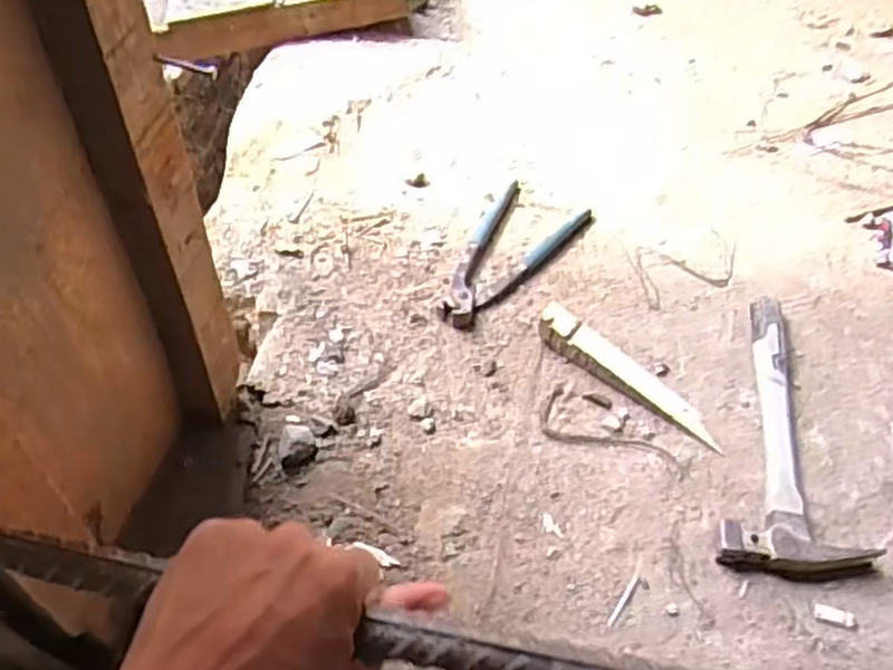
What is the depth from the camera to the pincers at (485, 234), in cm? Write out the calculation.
Edge pixels: (460, 329), (586, 209)
Physical size across the line of sight ≈ 18.8 cm
Apparent size = √((586 - 460)² + (329 - 209)²) = 174 px
Focal length ≈ 780 px
Depth = focal length × physical size / apparent size = 780 × 18.8 / 174 = 84.3 cm
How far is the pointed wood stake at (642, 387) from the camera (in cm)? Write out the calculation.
Edge pixels: (540, 317), (722, 451)
Physical size across the line of sight ≈ 21.4 cm
Apparent size = √((722 - 540)² + (451 - 317)²) = 226 px
Depth = focal length × physical size / apparent size = 780 × 21.4 / 226 = 73.9 cm
